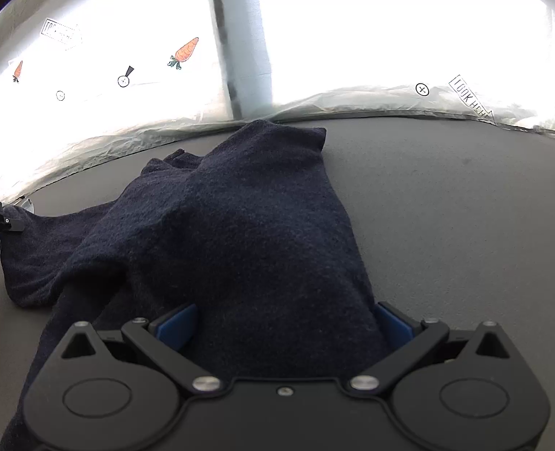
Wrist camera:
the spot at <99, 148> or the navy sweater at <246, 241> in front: The navy sweater at <246, 241>.
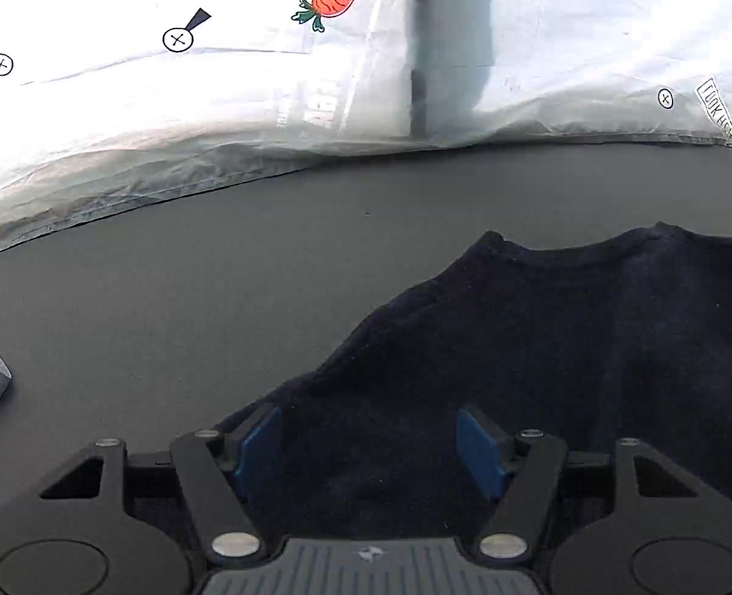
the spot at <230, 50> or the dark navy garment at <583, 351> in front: The dark navy garment at <583, 351>.
